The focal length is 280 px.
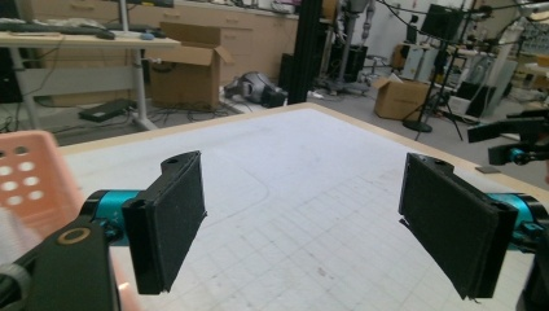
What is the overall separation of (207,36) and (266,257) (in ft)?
8.02

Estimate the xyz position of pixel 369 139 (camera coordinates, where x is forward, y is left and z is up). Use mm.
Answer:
(579, -199, 31)

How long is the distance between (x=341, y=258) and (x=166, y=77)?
2.30 metres

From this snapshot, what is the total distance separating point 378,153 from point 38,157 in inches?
19.09

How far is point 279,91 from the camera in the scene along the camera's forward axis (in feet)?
8.61

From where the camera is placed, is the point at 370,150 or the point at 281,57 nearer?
the point at 370,150

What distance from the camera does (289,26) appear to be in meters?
3.37

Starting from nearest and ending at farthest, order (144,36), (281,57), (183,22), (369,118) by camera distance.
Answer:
(144,36)
(183,22)
(369,118)
(281,57)

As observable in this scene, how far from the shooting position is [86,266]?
0.05 m

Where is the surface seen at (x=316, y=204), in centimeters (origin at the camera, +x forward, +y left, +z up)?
(34.6, -5.3, -6.1)

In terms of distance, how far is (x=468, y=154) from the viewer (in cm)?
224.3

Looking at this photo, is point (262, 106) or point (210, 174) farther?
point (262, 106)

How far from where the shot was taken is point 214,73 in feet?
7.57

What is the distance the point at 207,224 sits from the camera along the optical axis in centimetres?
29.0

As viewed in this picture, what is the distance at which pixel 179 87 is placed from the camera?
90.44 inches

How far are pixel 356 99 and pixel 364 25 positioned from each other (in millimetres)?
967

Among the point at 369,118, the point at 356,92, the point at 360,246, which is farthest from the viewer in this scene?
the point at 356,92

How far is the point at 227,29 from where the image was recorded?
9.163ft

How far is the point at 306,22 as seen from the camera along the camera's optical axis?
1.38m

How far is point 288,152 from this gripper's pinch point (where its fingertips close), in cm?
35.9

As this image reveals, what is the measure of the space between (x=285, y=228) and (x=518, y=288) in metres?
0.23

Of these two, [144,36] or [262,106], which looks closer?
[144,36]

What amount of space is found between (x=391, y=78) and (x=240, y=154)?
2.84 metres

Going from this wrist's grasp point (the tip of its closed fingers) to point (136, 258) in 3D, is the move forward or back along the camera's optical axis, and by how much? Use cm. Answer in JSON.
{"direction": "back", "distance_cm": 4.6}

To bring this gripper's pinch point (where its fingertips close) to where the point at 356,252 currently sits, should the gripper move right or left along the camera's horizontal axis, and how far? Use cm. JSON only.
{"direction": "right", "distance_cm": 7.3}

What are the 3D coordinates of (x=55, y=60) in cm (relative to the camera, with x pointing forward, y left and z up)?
(163.5, 128.5, 55.3)

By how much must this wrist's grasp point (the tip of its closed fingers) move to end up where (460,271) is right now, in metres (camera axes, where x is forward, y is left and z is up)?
(-0.043, -0.036, -0.023)
